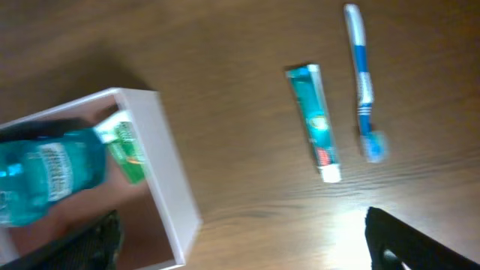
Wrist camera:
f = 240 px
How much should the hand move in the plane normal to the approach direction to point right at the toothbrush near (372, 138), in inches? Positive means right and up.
(6.5, -2.3)

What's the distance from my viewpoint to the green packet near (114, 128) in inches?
11.7

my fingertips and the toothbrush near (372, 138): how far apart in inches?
10.4

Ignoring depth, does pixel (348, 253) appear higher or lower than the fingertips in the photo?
lower

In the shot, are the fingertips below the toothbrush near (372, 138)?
yes

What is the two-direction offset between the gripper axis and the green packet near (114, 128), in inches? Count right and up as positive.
(-6.0, -1.8)

